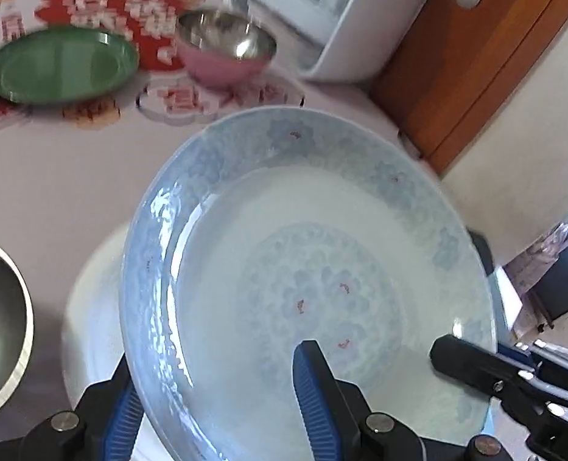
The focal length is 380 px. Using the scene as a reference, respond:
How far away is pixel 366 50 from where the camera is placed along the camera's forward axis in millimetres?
482

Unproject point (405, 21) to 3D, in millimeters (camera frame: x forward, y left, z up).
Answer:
(463, -186, 300)

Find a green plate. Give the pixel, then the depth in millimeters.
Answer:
[63, 64], 344 millimeters

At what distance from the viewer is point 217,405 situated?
12.3 cm

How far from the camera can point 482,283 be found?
0.182 m

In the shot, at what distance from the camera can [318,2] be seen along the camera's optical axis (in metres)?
0.425

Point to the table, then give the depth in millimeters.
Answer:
(27,184), 253 millimeters

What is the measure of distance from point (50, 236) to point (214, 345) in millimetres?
184

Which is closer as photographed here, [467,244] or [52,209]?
[467,244]

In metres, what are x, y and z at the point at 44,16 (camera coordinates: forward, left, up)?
(0.402, 0.332, 0.329)

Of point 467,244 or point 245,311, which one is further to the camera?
point 467,244

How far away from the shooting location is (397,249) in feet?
0.636

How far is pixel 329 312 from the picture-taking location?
0.163 metres

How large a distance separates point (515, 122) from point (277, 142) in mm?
406

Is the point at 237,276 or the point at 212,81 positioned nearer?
the point at 237,276

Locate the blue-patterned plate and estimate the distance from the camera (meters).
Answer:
[300,324], 0.155 meters

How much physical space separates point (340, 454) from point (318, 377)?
30 millimetres

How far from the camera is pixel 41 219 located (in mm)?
243

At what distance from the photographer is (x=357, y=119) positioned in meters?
0.507

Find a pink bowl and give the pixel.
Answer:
(224, 47)

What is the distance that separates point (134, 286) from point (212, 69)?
1.091 ft
